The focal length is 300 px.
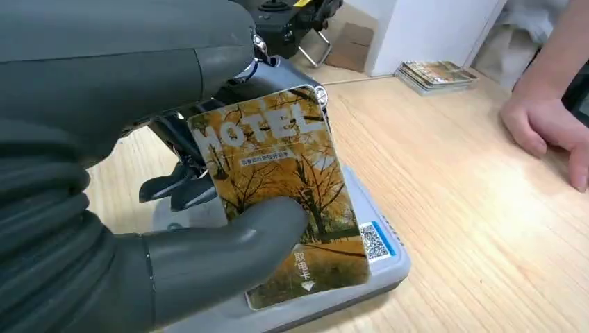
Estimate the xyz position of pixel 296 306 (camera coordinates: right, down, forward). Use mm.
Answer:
(-1, 64, 137)

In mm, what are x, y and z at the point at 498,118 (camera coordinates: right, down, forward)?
(245, -61, 363)

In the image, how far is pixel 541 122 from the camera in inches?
12.75

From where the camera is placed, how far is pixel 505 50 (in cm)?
42.6

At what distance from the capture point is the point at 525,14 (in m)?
0.39

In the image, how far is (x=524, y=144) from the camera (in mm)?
317

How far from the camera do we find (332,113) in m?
0.30

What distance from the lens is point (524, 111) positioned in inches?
13.19

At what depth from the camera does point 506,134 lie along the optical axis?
336 millimetres

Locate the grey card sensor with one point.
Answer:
[388,266]

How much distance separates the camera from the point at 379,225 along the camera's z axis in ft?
0.57

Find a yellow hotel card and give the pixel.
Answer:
(278, 173)
